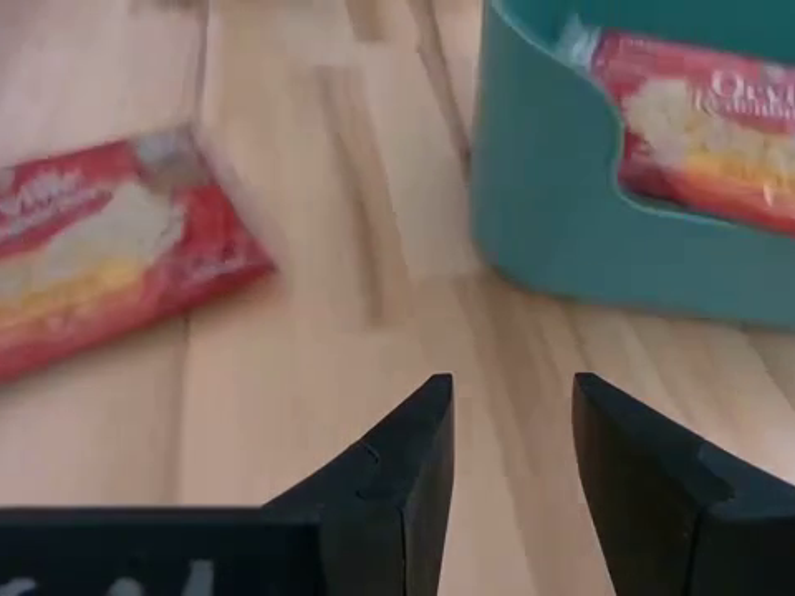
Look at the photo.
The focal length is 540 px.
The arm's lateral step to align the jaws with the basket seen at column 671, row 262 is 0.074 m right.
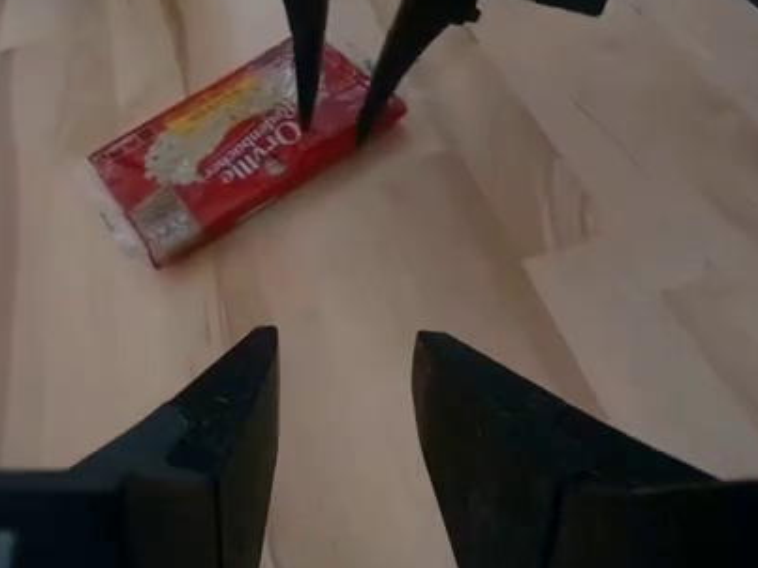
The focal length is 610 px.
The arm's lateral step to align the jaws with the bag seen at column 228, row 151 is 0.051 m left.
